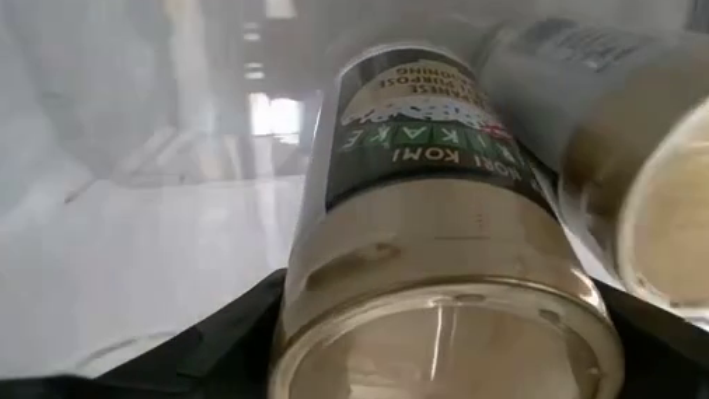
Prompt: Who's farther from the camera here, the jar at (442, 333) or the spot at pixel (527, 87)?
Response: The spot at pixel (527, 87)

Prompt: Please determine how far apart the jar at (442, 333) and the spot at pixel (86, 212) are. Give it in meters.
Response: 0.191 meters

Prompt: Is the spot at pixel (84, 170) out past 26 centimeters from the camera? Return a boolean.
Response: False

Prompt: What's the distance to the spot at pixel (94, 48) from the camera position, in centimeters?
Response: 17.7 centimeters

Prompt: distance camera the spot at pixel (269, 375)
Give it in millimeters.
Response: 73 millimeters

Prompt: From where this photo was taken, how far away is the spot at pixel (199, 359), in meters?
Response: 0.064 meters

